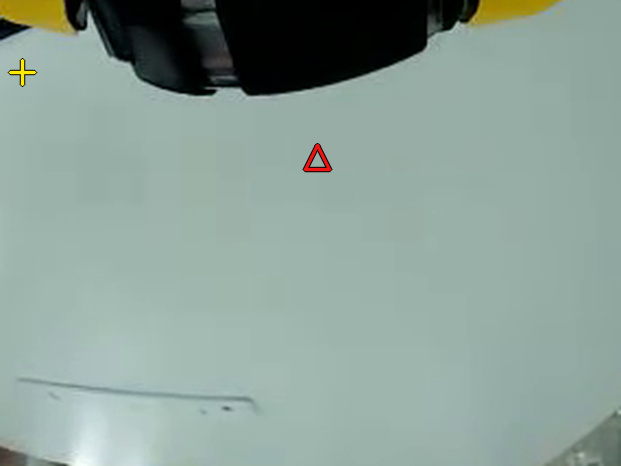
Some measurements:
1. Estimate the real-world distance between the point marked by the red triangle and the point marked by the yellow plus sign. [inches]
~5.4 in.
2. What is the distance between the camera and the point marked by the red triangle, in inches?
~8.0 in.
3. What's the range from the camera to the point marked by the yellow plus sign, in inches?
~6.5 in.
